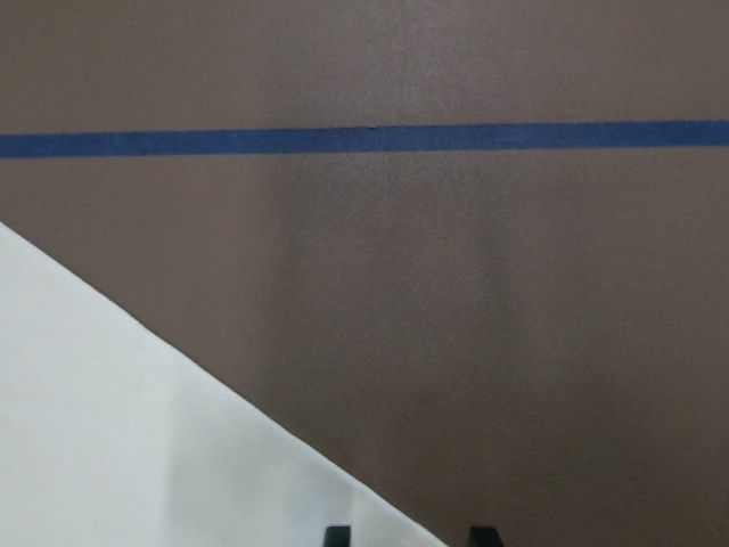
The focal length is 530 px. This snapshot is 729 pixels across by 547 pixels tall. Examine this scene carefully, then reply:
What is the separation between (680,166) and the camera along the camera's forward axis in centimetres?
18.0

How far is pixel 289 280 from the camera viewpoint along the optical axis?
0.179m

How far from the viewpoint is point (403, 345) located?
0.171 metres

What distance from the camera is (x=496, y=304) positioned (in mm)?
172

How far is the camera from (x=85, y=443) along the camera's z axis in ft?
0.554

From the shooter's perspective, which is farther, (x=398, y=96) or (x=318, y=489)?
(x=398, y=96)

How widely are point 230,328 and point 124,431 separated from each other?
46 mm

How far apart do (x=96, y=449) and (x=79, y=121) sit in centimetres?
12.1

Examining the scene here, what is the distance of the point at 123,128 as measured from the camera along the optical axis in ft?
0.650

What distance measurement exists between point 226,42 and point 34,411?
0.149 m

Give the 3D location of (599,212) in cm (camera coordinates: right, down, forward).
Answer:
(7.9, -2.0, 17.8)

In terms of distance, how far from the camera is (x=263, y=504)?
161 millimetres

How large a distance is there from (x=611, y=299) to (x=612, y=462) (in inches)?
1.97

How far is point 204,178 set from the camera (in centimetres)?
19.1

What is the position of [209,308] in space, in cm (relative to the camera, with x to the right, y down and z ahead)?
(-5.3, 1.2, 17.8)

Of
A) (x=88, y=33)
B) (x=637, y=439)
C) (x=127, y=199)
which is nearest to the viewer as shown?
(x=637, y=439)

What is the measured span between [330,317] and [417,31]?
114mm

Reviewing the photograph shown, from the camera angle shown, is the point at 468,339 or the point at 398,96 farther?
the point at 398,96

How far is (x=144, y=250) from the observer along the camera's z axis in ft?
0.607

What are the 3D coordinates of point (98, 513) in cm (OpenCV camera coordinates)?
(-8.3, 7.5, 16.3)

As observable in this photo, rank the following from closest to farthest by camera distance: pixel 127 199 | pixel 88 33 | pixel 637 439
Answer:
pixel 637 439
pixel 127 199
pixel 88 33

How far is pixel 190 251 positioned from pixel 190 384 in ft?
0.150
